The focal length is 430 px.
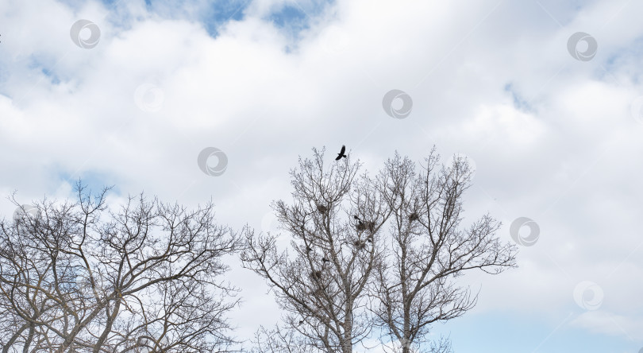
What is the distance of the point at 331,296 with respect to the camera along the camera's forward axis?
520 inches

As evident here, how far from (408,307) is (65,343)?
33.1 feet

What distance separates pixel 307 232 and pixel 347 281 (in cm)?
215

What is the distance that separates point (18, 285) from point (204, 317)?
225 inches

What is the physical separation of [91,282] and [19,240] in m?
3.03

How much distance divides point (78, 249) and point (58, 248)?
3.66 ft

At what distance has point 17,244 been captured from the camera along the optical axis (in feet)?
49.1

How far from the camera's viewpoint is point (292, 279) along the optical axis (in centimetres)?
1330

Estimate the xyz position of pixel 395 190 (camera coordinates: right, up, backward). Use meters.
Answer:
(2.71, -0.51, -15.62)

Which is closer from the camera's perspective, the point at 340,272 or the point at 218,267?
the point at 340,272

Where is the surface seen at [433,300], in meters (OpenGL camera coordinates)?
(3.32, -3.70, -12.77)

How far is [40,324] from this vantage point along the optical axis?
13.1 m

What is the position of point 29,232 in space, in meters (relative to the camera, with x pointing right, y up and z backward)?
(-9.82, -1.88, -14.43)

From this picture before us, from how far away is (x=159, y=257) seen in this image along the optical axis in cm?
1570

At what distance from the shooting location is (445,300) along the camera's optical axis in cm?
1261

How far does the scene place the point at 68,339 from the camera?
40.7 ft

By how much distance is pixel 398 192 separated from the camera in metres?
15.6

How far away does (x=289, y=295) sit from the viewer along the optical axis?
12.8 m

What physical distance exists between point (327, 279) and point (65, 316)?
8.74 metres
